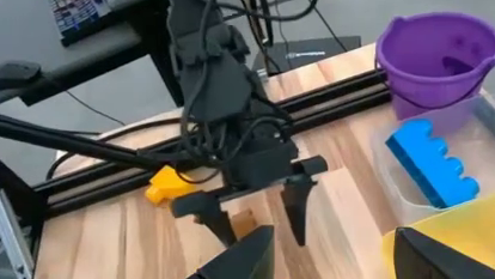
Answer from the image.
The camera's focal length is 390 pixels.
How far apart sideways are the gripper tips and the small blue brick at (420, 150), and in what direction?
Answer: 5.9 inches to the right.
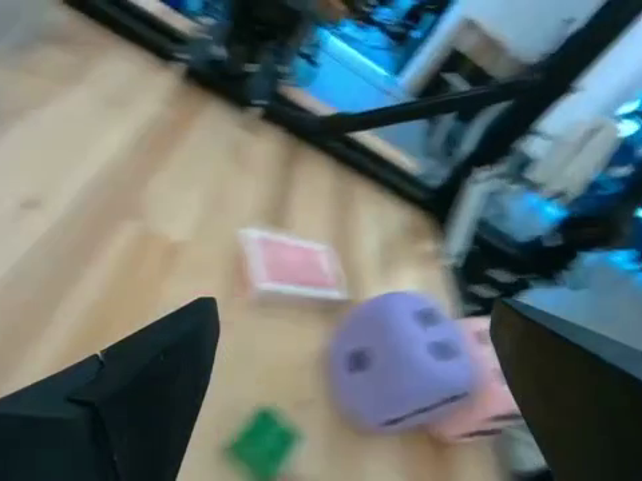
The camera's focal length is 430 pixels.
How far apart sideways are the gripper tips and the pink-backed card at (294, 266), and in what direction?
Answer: 1.4 inches to the left.
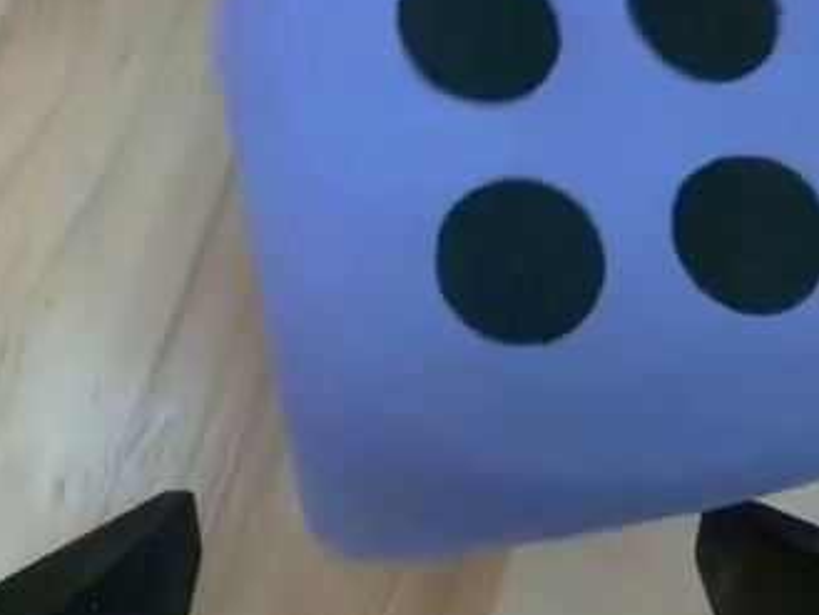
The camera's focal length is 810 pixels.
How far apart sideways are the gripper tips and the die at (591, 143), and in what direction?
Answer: 0.4 inches to the right.
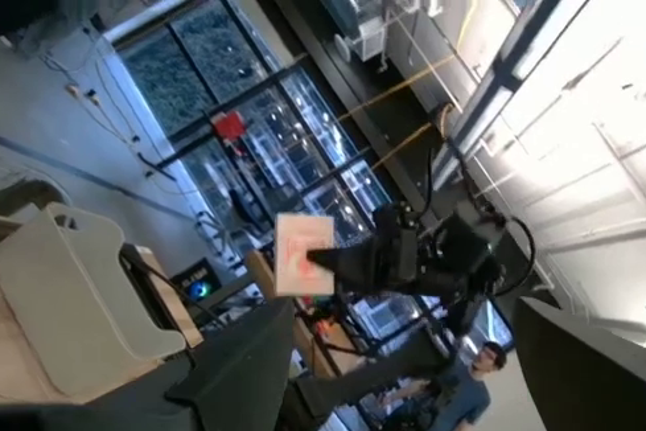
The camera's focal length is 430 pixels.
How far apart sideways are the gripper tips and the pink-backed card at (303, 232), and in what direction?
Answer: 3.6 inches to the left.
